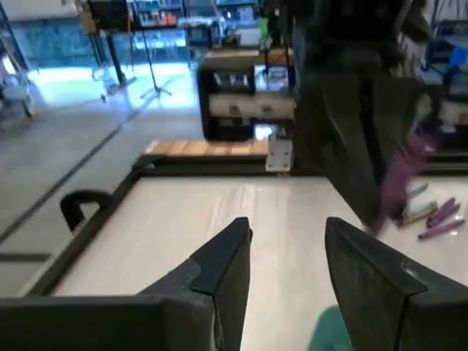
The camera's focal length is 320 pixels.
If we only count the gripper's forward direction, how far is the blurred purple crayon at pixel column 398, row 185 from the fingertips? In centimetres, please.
Roughly 2.1 centimetres.
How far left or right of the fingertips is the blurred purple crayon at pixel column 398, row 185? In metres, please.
0.046 metres right, roughly.
